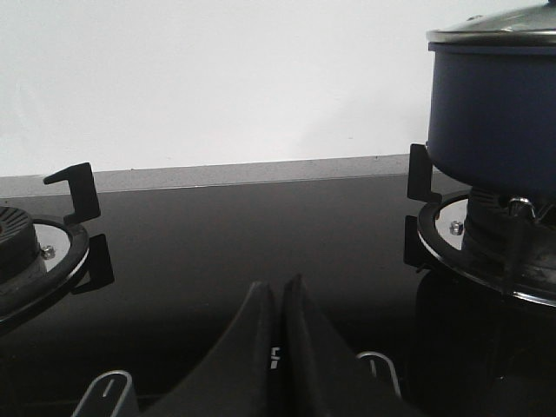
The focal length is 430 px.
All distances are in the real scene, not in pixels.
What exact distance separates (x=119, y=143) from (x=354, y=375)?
529 millimetres

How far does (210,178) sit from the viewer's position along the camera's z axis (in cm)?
50.7

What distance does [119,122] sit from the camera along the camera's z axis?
0.539 metres

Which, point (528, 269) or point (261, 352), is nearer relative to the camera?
point (261, 352)

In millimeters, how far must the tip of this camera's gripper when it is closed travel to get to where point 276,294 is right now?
178

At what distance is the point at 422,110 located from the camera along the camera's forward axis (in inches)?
21.37

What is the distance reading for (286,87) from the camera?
0.529m

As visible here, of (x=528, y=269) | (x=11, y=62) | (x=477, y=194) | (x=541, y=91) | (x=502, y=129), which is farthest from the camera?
(x=11, y=62)

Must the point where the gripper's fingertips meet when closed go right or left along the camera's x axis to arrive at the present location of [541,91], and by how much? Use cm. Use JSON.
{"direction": "right", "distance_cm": 13.5}

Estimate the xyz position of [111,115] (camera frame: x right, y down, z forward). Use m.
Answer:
(-0.207, -0.093, 0.535)

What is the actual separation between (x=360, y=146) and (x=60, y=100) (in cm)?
37.7

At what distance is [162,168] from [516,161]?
425mm

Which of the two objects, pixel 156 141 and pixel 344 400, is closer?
pixel 344 400

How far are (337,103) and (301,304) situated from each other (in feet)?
1.524

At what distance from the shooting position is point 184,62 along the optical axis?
514mm

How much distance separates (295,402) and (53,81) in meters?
0.541

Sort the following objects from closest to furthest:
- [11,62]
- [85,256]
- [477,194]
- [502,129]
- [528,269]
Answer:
[502,129]
[528,269]
[477,194]
[85,256]
[11,62]

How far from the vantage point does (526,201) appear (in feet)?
0.810

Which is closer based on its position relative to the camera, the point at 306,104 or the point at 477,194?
the point at 477,194

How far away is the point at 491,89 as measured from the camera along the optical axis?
242mm

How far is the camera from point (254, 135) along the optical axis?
0.549 m

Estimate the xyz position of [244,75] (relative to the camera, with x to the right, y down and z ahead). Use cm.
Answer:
(-4.1, -14.1, 52.2)

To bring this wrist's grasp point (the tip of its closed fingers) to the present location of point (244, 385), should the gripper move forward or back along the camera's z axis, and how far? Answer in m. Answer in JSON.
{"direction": "back", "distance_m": 0.046}

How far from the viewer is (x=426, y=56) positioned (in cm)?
52.1

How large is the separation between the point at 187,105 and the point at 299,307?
1.543ft

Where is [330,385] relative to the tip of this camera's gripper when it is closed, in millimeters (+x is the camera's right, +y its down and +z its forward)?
(9, -1, -45)

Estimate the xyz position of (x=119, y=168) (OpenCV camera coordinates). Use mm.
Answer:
(-207, -29, 560)
